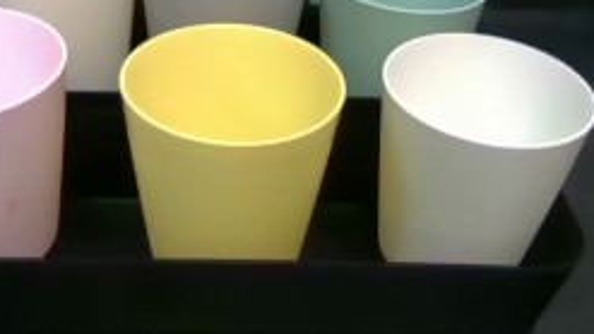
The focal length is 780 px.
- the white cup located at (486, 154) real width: 7 cm
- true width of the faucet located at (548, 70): not in the image
